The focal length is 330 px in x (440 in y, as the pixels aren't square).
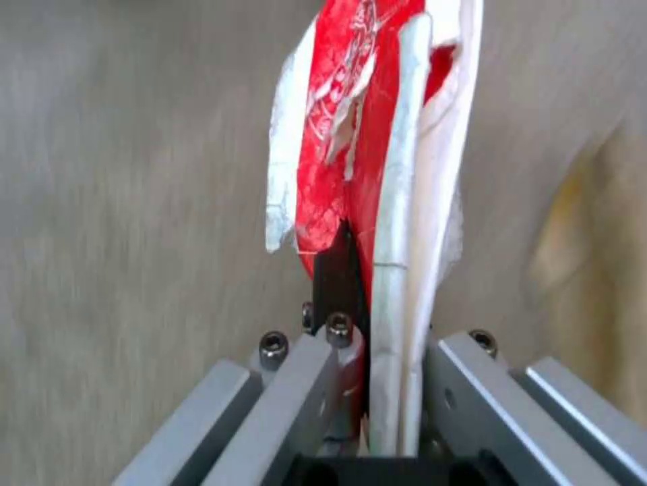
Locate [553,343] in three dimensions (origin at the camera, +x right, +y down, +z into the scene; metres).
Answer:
(0.152, 0.050, 0.216)

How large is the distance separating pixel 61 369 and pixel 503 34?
1.397 feet

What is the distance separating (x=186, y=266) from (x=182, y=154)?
0.262 feet

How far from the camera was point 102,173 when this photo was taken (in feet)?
0.92

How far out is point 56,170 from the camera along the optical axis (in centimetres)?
28.3

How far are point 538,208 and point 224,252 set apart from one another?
244mm

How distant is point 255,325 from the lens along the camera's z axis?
23.5 cm

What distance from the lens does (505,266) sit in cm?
24.0

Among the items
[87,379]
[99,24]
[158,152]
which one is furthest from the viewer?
[99,24]

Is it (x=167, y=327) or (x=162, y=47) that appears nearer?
(x=167, y=327)

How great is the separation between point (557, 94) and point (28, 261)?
45.3 cm

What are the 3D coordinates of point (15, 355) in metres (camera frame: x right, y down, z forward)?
(-0.221, 0.060, 0.233)

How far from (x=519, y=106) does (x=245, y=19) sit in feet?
0.88

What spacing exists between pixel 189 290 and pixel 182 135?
11.1 centimetres

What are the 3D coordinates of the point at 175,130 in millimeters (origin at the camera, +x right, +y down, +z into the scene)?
(-133, -75, 292)

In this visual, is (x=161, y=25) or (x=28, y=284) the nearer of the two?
(x=28, y=284)

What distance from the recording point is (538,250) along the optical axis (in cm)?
24.1

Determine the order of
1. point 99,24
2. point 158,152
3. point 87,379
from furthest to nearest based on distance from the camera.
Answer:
point 99,24 → point 158,152 → point 87,379

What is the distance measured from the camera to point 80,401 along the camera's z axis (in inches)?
8.74

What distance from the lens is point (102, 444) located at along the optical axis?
0.21 m

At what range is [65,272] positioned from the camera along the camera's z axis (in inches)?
9.93

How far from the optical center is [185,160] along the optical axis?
0.28 metres
